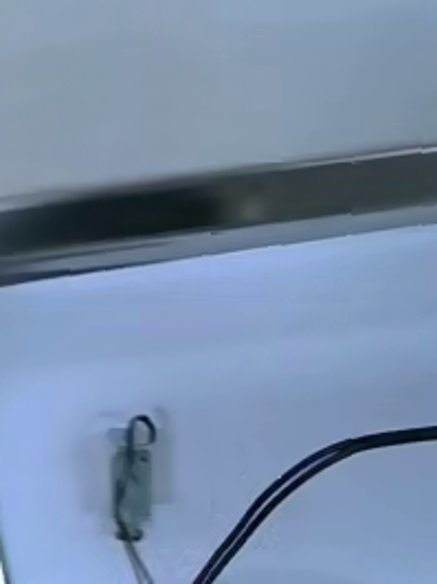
Measure the spot at (345, 547) to the spot at (387, 431), straight line. (in inches) Answer in a sentence. Between the spot at (345, 547) and the spot at (387, 431), the distance is 1.4 inches.
Work out how far the spot at (209, 448) is from the camera's viewpoint. (in inches) Answer in a sentence. The spot at (209, 448) sits 8.8 inches from the camera.
From the spot at (60, 405), how far is the spot at (244, 510)? (in inches) Answer in a sentence. The segment joining the spot at (60, 405) and the spot at (244, 510) has a length of 2.2 inches.
Check whether the spot at (178, 58) lies at a greater depth than the spot at (387, 431). No
Estimate depth: the spot at (244, 510). (in inches) Answer in a sentence. Looking through the camera, the spot at (244, 510) is about 9.1 inches away.
Compute the depth of the spot at (345, 547) in camera coordinates. (in inches) Answer in a sentence. Along the camera's viewing axis, the spot at (345, 547) is 9.4 inches out.
